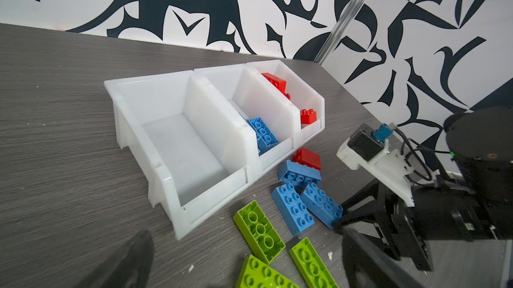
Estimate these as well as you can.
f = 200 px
The end effector points straight at the lime green brick at (316, 275) after shifting 9 centimeters right and 17 centimeters down.
The fingertips would come level with the small red block at (305, 157) after a forward move of 23 centimeters.
Counting only the direction the gripper points, the blue brick at (299, 220) is ahead of the jaw tips by 13 centimeters.
